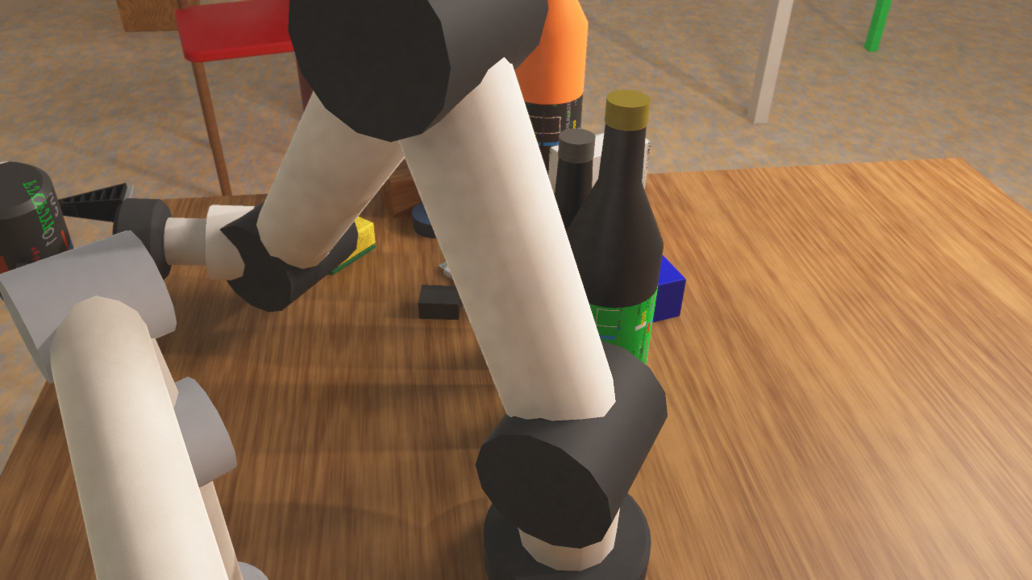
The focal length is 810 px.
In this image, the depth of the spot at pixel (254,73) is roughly 3.2 meters.
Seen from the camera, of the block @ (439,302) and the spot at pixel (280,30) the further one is the spot at pixel (280,30).
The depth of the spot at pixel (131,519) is 0.3 meters.
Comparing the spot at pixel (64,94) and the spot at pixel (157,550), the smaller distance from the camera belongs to the spot at pixel (157,550).
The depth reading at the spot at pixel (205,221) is 0.8 meters.
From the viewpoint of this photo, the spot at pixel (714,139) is 2.8 meters away.
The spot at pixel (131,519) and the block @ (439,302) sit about 0.5 meters from each other.
